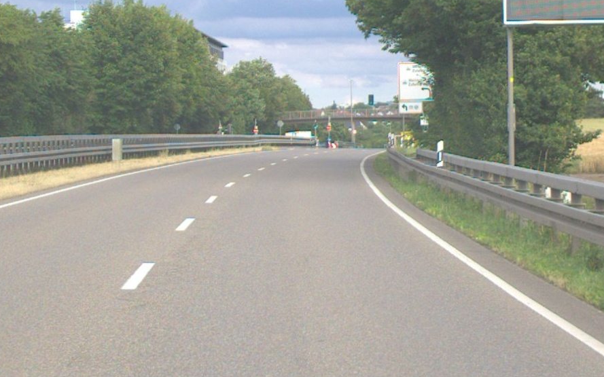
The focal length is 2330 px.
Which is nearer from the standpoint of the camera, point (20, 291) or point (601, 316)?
point (601, 316)

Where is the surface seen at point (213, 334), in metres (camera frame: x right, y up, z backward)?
(-0.64, -1.05, -16.92)

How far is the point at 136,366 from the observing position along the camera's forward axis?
14.6 m

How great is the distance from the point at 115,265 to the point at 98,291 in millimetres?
4029

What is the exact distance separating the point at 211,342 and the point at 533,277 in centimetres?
743

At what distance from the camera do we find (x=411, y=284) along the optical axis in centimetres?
2192

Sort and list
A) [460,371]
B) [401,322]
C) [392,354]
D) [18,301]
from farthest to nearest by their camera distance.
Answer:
1. [18,301]
2. [401,322]
3. [392,354]
4. [460,371]

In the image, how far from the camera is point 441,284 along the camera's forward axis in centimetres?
2190

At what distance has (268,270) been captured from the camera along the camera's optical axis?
23752 millimetres

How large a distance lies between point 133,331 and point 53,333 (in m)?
0.58

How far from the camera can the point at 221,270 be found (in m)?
23.7

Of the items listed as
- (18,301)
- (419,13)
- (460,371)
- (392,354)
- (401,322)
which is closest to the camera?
(460,371)

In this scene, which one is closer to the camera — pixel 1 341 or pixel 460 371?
pixel 460 371

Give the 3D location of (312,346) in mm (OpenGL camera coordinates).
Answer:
(70, -1064, -15755)

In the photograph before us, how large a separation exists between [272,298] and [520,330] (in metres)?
3.22

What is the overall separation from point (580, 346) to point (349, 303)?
3.95 meters

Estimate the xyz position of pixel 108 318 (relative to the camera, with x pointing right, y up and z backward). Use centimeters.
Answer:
(-149, -99, -1794)

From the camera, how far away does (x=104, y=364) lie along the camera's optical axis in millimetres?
14525

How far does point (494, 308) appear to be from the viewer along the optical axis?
1919 centimetres

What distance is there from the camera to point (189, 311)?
61.4 feet

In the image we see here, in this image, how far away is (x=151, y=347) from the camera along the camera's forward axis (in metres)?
15.6

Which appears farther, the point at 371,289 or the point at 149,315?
the point at 371,289

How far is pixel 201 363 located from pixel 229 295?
5.78 metres
